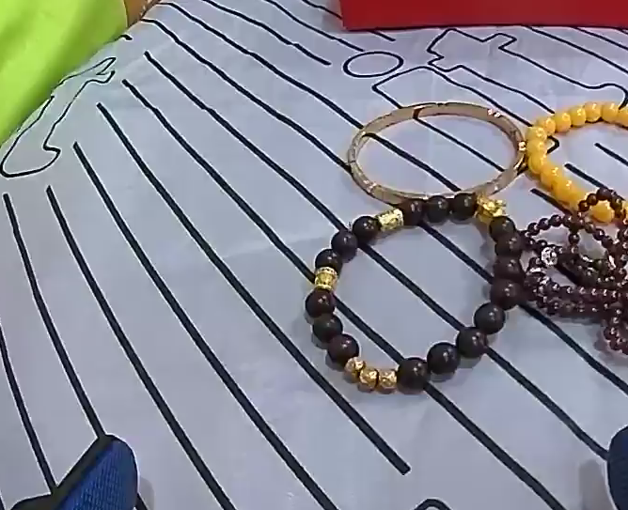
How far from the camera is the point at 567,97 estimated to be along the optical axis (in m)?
0.21

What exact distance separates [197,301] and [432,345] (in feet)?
0.23

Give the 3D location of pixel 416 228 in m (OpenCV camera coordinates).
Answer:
(0.031, -0.008, 0.175)

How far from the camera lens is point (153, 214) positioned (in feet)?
0.65

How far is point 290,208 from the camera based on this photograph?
0.19 meters

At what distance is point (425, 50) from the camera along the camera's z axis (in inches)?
9.75

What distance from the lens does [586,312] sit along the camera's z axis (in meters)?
0.14

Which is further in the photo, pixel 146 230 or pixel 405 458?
pixel 146 230

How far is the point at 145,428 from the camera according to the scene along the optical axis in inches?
5.60

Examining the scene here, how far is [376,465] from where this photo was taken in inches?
4.96

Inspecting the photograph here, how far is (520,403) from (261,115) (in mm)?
152

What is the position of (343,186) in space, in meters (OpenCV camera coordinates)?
(0.010, -0.023, 0.192)

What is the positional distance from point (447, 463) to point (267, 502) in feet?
0.14

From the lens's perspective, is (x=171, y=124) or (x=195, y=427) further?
(x=171, y=124)

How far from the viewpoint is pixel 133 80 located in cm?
26.8

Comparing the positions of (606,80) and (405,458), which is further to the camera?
(606,80)

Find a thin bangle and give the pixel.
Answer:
[433,153]

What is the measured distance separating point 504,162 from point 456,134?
0.075 feet
